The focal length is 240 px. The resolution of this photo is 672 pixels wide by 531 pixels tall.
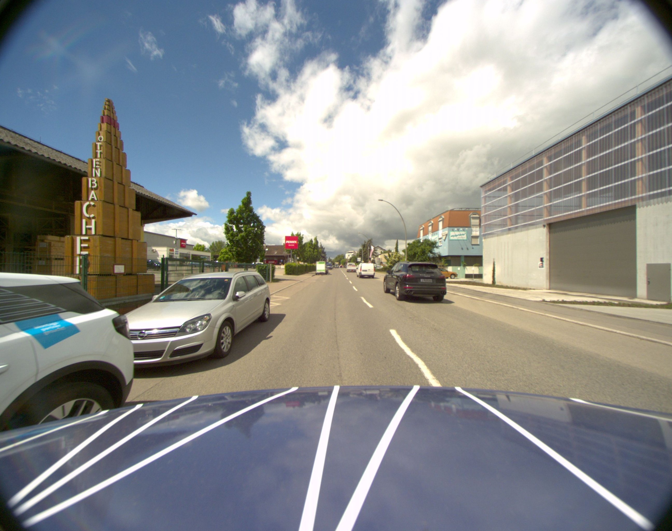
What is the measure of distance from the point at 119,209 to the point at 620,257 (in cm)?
2738

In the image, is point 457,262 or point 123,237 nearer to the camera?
point 123,237

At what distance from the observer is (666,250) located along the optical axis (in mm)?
13536

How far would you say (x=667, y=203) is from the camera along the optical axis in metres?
13.5

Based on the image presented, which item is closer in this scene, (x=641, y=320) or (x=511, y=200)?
(x=641, y=320)

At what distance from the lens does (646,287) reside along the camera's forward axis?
14.4m

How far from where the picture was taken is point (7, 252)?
1421cm

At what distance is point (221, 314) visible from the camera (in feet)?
14.4

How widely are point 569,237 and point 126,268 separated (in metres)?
28.6

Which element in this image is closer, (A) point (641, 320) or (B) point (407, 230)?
(A) point (641, 320)

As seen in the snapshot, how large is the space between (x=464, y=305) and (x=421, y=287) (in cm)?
265

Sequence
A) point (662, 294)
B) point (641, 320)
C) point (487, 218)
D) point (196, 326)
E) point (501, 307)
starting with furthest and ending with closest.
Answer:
point (487, 218)
point (662, 294)
point (501, 307)
point (641, 320)
point (196, 326)

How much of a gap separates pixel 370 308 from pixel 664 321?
8.56 m

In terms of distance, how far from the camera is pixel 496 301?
34.5 feet

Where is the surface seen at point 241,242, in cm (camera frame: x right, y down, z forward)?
(-918, -251, 2265)

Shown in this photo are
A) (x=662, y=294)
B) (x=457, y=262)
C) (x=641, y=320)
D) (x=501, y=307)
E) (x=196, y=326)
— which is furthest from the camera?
(x=457, y=262)

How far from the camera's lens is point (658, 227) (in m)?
13.9

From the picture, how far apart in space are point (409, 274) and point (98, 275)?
9682 millimetres

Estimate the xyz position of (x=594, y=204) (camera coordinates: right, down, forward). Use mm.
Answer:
(18849, -4621, 17318)

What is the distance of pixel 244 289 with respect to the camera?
5708mm

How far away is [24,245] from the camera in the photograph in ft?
49.2

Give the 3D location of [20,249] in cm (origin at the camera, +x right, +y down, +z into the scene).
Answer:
(-1988, -119, 1479)

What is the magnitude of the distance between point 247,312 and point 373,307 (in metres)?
5.02
